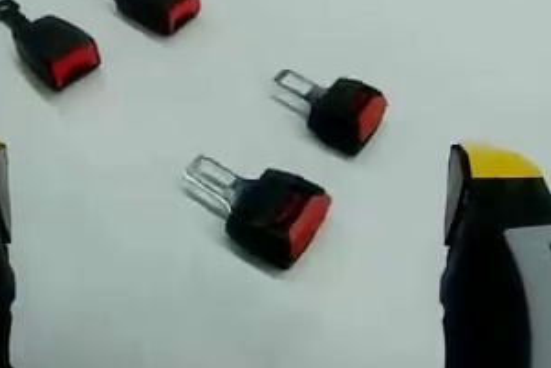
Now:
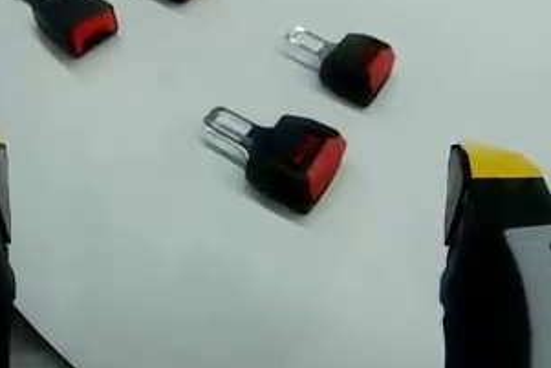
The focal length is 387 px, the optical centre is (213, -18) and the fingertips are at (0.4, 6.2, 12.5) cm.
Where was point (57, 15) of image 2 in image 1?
[38, 45]
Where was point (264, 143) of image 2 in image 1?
[246, 198]
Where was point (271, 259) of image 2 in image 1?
[252, 313]
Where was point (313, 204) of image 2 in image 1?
[294, 261]
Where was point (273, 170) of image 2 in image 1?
[254, 227]
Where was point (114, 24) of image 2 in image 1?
[96, 58]
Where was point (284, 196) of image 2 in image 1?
[265, 252]
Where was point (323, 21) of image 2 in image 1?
[313, 63]
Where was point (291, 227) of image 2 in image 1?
[272, 282]
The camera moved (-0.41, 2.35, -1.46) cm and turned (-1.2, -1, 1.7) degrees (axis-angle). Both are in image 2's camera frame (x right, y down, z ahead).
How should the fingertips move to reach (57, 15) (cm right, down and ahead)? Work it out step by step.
Match in image 1: (38, 45)
Lens distortion: too large to triangulate
Depth ~ 29.8 cm
Right of the camera ~ -12.7 cm
Down from the camera ~ 2.7 cm
Offset = (right, down, depth) - fingertips = (-12.7, 2.7, 29.8) - (0.4, 6.2, 12.5) = (-13.1, -3.5, 17.3) cm
Is that point where the fingertips would close? no
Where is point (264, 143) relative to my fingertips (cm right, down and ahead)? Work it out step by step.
Match in image 1: (246, 198)
Lens distortion: too large to triangulate
Depth ~ 20.7 cm
Right of the camera ~ 2.9 cm
Down from the camera ~ 9.2 cm
Offset = (right, down, depth) - fingertips = (2.9, 9.2, 20.7) - (0.4, 6.2, 12.5) = (2.5, 3.0, 8.2) cm
Is that point where the fingertips would close? no
